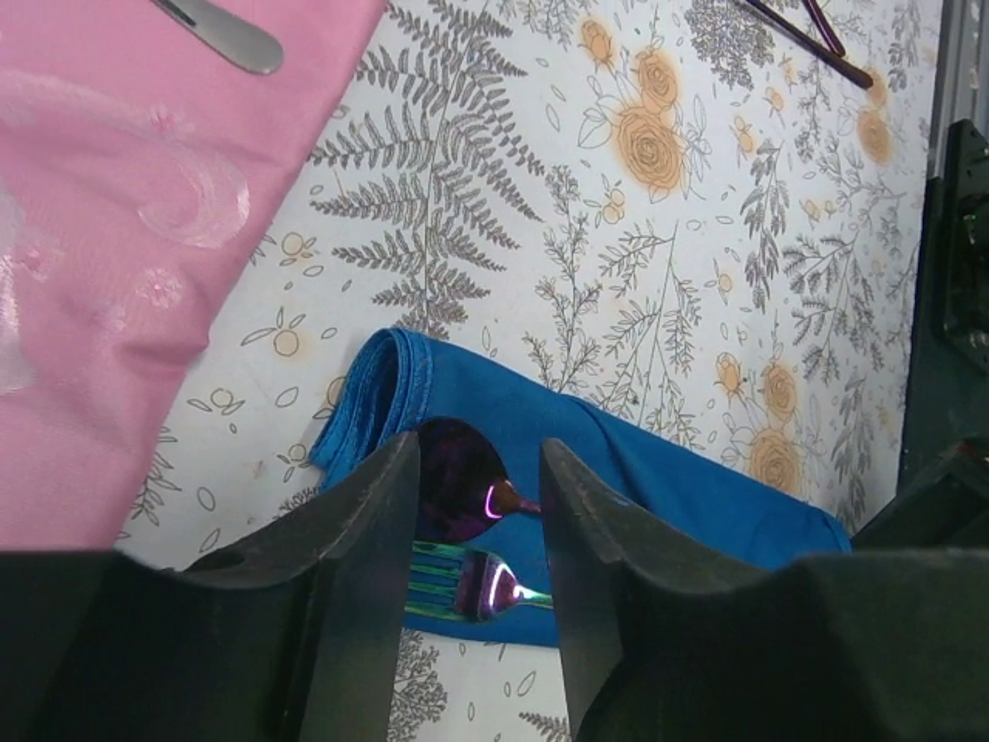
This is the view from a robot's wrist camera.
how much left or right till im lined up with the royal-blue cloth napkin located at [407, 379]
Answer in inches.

Left 0.8in

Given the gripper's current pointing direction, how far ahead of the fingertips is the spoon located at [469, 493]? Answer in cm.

1.2cm

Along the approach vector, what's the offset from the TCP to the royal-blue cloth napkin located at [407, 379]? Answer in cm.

3.5cm

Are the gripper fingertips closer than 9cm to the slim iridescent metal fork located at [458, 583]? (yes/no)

Yes

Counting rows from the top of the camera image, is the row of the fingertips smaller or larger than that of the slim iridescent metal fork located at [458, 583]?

Smaller

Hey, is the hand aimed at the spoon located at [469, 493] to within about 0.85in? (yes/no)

No

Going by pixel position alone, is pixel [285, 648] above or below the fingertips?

Below

